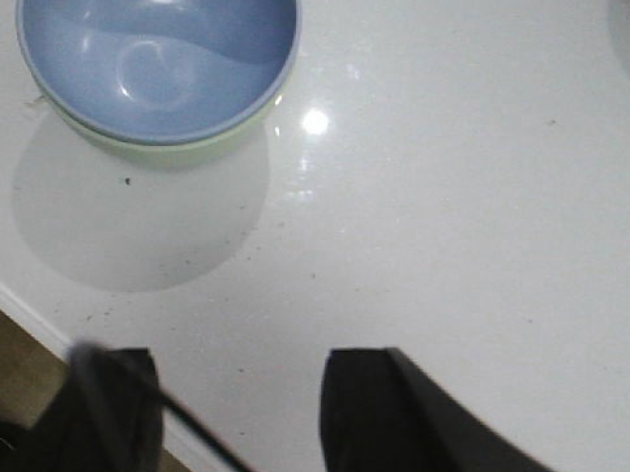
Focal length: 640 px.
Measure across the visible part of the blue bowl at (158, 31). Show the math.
Physical size ~ 13.1 cm
Opposite edges: (18, 35), (296, 35)
Apparent size = 296 - 18 = 278 px
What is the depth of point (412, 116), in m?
0.373
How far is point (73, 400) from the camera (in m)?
0.094
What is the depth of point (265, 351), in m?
0.318
